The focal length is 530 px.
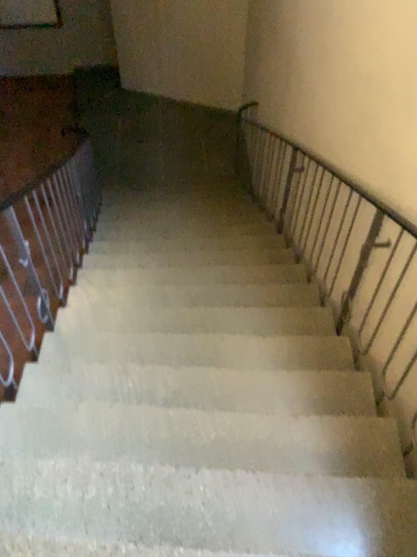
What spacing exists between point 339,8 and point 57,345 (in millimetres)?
2482

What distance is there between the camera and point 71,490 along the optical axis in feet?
5.89

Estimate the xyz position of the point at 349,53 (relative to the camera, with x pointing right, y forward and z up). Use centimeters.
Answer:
(78, 296, 125)

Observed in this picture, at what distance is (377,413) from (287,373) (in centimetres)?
44

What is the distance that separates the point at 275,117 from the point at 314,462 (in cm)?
373

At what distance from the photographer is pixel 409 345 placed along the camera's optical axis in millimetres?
2313

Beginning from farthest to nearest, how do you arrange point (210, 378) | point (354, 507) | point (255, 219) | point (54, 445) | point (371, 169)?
point (255, 219) → point (371, 169) → point (210, 378) → point (54, 445) → point (354, 507)

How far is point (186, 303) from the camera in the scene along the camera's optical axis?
3.30 meters

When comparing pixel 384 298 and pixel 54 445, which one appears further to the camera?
pixel 384 298

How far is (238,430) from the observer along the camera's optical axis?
213cm

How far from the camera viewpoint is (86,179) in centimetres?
407

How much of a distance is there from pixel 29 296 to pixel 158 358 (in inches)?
27.7

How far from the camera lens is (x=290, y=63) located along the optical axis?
4.40 metres

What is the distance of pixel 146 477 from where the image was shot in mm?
1838

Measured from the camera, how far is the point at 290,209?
14.1ft

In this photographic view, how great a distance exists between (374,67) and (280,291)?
1.47 meters

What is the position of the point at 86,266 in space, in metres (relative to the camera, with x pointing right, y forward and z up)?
(-0.89, 3.88, 0.09)

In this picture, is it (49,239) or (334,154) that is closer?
(49,239)

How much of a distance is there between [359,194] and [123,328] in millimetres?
1492

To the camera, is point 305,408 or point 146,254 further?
point 146,254

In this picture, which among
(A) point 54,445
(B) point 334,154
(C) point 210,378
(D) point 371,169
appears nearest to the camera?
(A) point 54,445

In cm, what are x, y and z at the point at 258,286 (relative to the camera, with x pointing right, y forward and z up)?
(33, 356, -5)

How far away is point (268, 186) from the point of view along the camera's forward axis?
4.94 m
